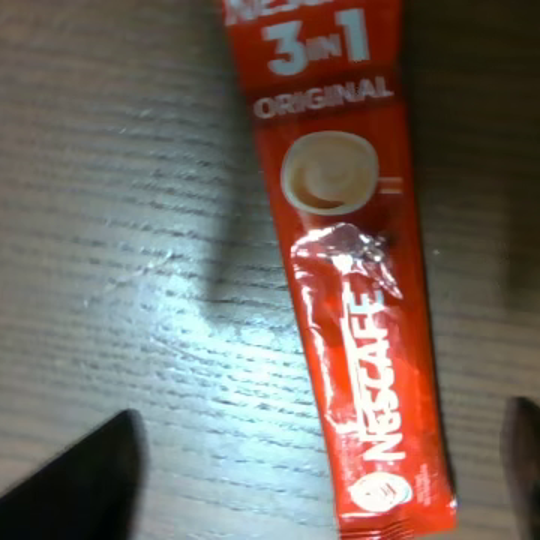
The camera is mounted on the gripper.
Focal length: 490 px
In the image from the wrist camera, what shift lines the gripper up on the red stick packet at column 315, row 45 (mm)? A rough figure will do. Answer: right by 0, then up by 71
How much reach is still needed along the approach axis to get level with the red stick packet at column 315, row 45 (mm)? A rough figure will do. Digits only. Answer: 24
